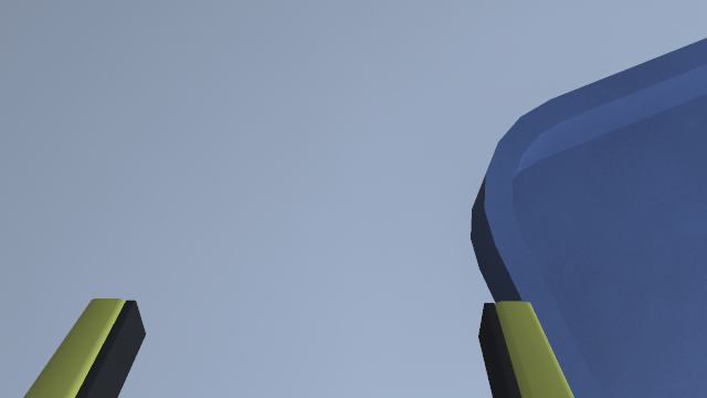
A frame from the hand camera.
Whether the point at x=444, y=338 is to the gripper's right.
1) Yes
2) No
1)
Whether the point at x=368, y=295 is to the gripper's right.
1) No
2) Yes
2)
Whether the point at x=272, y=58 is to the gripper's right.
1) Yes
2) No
2)
